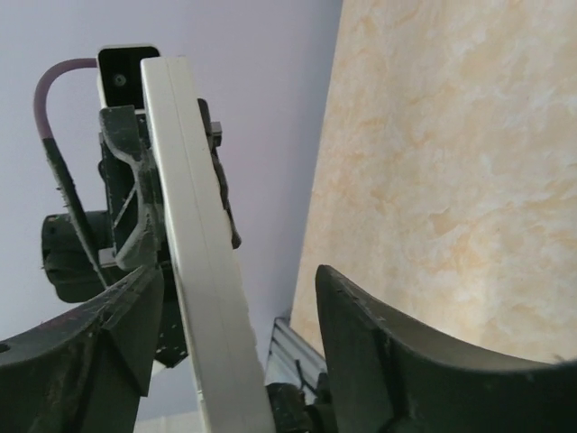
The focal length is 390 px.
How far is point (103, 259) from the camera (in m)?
0.216
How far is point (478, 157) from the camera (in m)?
0.400
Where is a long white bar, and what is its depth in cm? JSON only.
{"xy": [234, 406], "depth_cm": 11.3}
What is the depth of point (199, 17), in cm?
69.8
